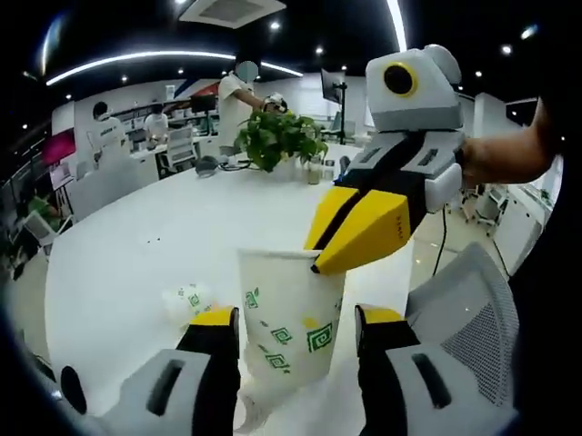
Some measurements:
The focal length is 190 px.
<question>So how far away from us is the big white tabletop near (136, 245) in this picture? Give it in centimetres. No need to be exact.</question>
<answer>40 centimetres</answer>
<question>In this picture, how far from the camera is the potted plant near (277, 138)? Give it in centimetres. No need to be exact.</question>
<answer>68 centimetres</answer>
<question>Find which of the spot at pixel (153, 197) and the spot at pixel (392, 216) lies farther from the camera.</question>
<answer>the spot at pixel (153, 197)</answer>
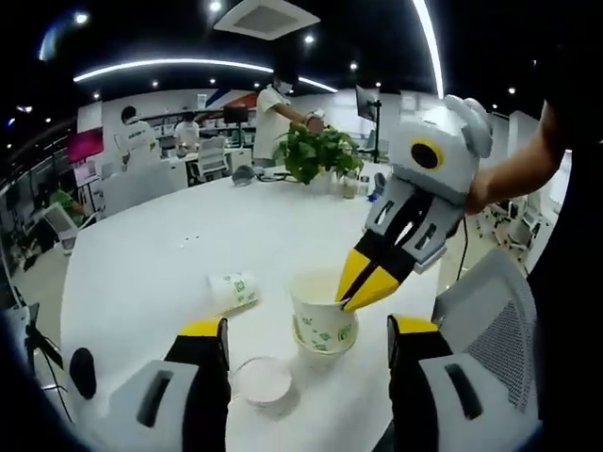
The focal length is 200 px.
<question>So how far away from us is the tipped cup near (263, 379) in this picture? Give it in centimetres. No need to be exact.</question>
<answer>14 centimetres</answer>
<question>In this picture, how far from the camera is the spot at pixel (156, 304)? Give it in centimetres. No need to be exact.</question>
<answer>29 centimetres</answer>
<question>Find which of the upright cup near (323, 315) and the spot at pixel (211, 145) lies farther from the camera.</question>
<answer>the spot at pixel (211, 145)</answer>
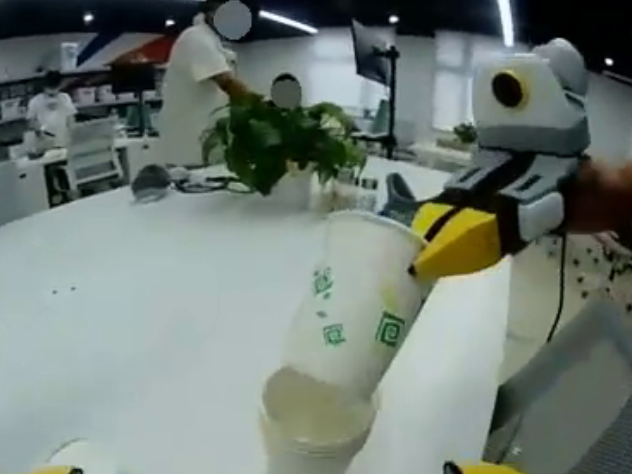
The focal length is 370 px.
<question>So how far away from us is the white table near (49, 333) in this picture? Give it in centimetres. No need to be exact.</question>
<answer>37 centimetres</answer>
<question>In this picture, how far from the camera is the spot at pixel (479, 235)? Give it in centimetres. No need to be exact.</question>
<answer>17 centimetres</answer>
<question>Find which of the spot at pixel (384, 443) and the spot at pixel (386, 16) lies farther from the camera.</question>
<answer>the spot at pixel (386, 16)</answer>
